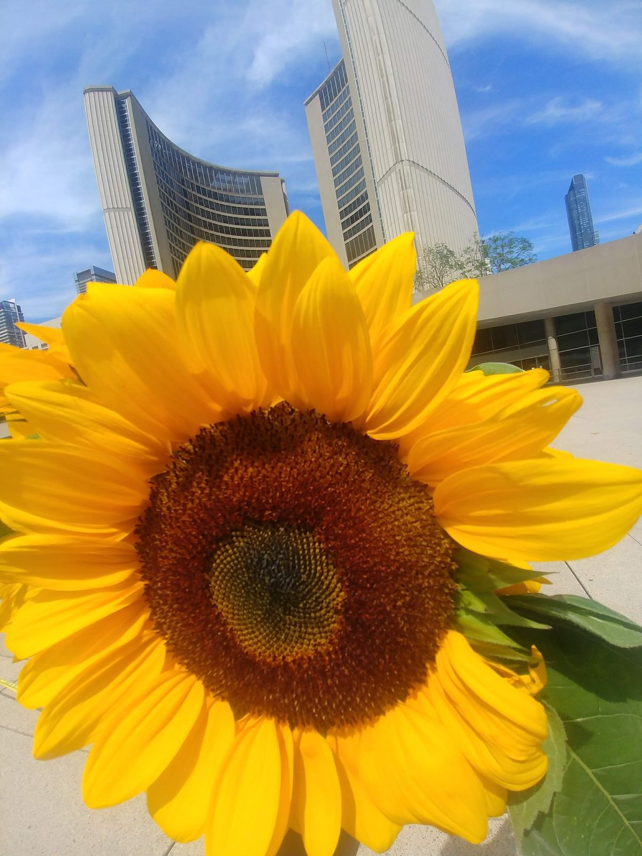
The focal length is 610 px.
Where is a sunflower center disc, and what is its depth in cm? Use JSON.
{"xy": [295, 567], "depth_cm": 18.2}
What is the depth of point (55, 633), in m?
0.190
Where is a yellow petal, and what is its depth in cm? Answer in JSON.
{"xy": [284, 295], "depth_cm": 16.2}
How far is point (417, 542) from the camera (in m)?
0.170
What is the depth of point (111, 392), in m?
0.170
